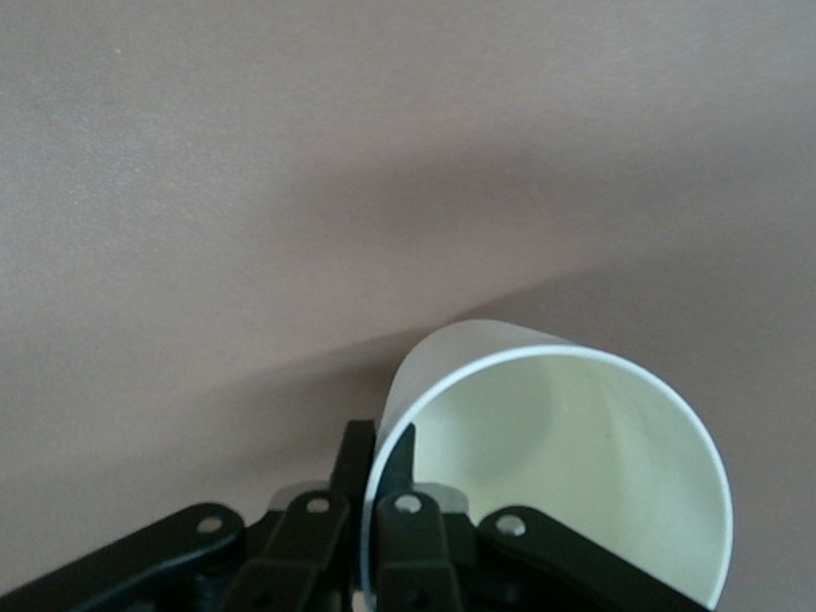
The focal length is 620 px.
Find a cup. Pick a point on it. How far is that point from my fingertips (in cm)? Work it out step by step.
Where the fingertips would meet: at (378, 480), depth ≈ 16.4 cm
Cup: at (542, 422), depth ≈ 20.1 cm
Forward = object depth - fingertip depth = 20.1 - 16.4 = 3.7 cm
Right of the fingertips ≈ 5.1 cm
Down from the fingertips ≈ -0.5 cm
Straight-line distance = sqrt(forward^2 + right^2 + down^2) = sqrt(3.7^2 + 5.1^2 + (-0.5)^2) = 6.3 cm
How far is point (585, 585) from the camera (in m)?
0.094
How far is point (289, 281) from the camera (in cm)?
21.0
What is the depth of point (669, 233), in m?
0.225
